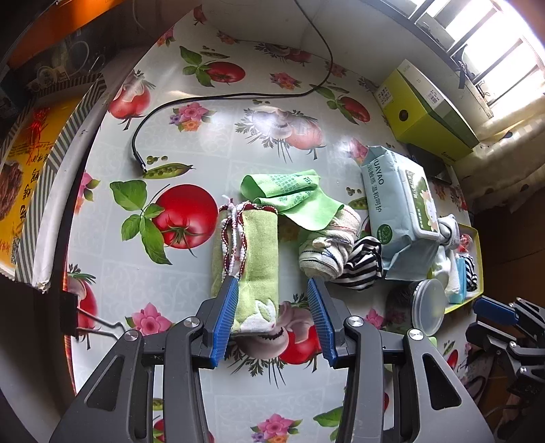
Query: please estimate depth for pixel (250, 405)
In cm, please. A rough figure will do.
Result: 16 cm
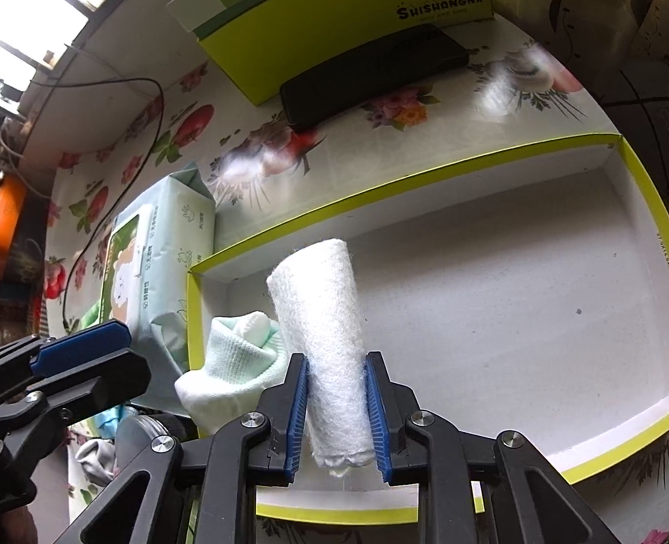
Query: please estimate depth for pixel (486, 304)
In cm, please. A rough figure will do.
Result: 14 cm
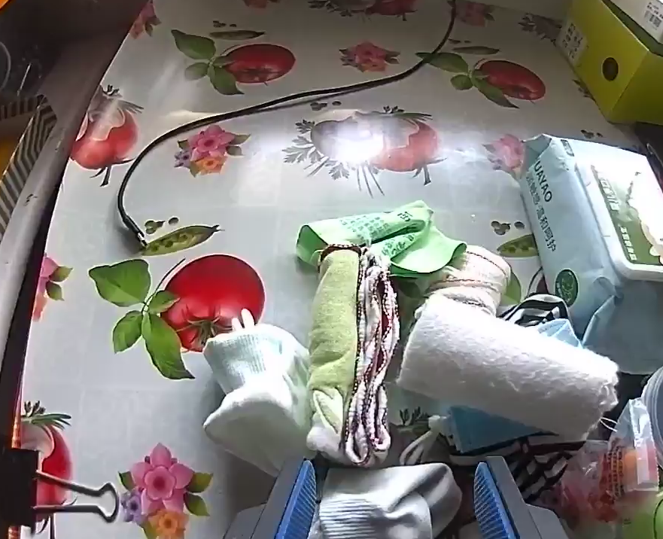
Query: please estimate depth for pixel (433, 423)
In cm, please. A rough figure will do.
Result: 23 cm
